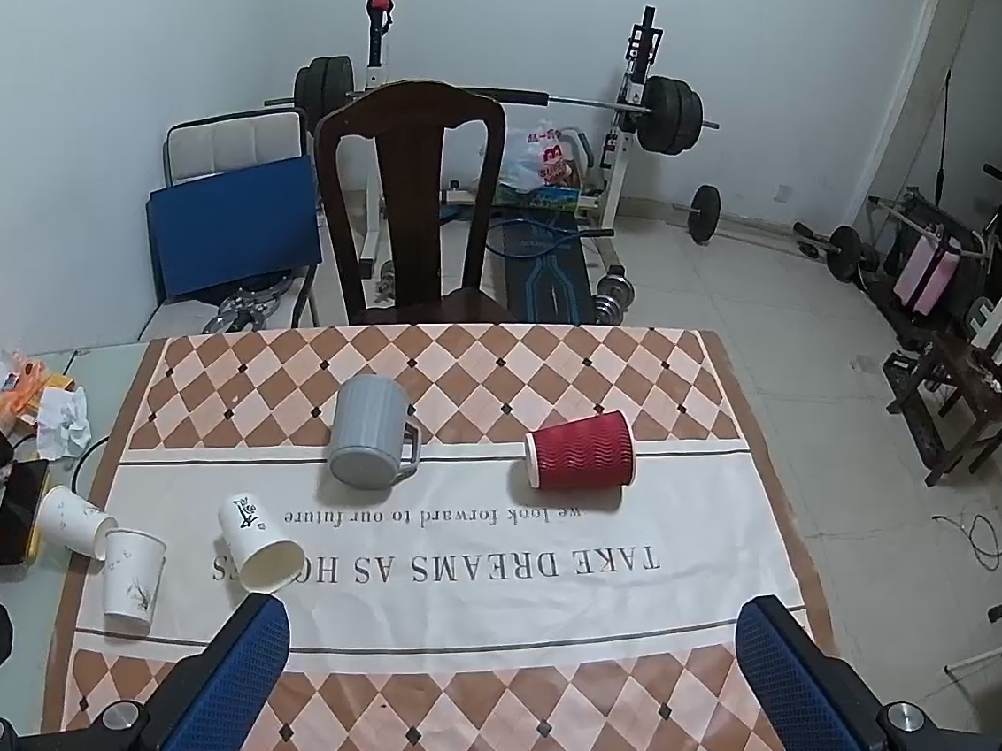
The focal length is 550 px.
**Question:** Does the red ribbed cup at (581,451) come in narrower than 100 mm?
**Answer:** yep

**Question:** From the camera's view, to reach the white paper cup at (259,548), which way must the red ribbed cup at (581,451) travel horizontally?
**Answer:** left

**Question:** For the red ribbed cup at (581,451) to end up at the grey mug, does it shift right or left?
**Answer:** left

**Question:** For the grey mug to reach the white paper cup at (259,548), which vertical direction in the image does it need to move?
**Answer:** down

